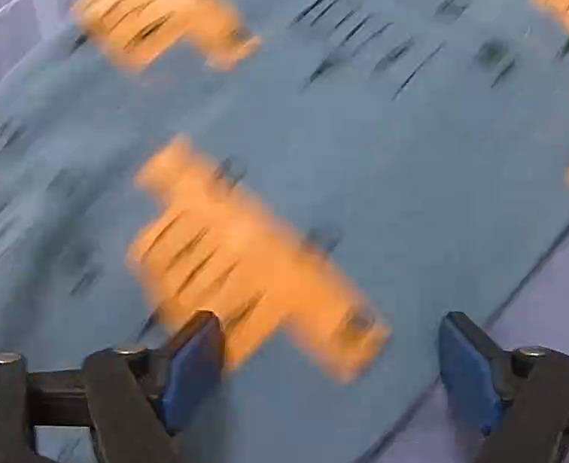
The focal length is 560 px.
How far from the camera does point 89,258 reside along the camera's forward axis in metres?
0.181

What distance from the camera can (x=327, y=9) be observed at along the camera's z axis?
209 millimetres

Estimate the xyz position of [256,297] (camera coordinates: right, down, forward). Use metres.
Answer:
(-0.009, 0.020, 0.169)

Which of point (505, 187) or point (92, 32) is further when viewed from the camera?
point (92, 32)

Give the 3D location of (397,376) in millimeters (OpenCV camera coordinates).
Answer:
(32, 42, 155)

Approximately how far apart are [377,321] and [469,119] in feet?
0.247

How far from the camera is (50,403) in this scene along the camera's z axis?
0.317ft

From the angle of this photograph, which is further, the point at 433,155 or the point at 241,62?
the point at 241,62

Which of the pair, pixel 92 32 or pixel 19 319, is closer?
pixel 19 319

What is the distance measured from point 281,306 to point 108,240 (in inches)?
2.49

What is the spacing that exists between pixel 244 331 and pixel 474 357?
2.89 inches

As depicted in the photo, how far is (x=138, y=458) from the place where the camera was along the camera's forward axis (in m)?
0.071

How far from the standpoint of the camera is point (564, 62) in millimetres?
181

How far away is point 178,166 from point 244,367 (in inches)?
2.86

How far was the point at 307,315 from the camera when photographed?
16.5 cm

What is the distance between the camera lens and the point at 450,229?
16.9 cm

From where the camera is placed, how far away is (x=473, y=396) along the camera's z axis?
0.112m

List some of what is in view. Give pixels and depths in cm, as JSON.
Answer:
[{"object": "pants", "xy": [360, 95], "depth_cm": 19.1}]
